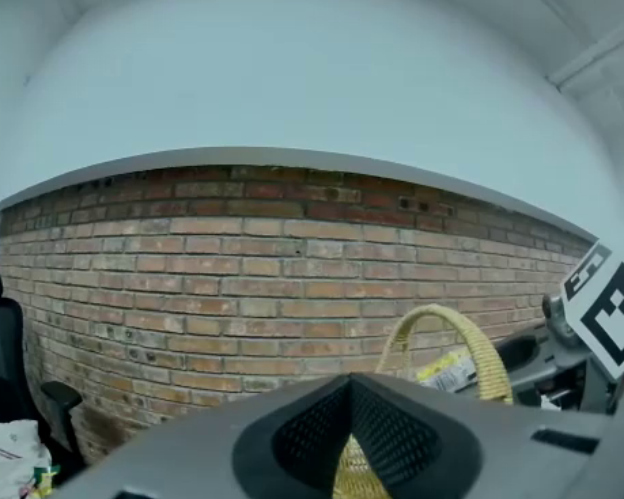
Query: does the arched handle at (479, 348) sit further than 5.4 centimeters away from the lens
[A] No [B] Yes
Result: [B]
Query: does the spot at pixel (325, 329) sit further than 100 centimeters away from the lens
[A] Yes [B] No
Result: [B]
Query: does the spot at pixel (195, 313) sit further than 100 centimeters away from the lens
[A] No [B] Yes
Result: [A]
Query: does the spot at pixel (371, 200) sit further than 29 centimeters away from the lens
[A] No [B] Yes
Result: [B]
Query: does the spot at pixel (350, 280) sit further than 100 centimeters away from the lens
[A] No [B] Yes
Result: [A]
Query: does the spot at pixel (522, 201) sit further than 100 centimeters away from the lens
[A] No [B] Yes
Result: [A]
